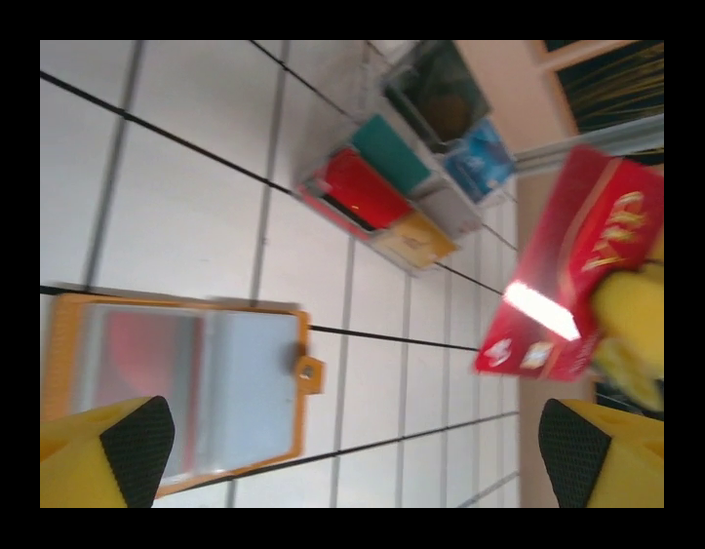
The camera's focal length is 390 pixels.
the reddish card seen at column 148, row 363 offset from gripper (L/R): left: 10.7 centimeters
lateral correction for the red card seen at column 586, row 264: right: 8.2 centimeters
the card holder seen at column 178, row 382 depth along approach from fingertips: 9.3 centimeters
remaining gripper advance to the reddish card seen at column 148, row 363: 8.9 centimeters
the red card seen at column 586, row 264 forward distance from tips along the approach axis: 5.5 centimeters
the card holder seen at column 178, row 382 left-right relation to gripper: left
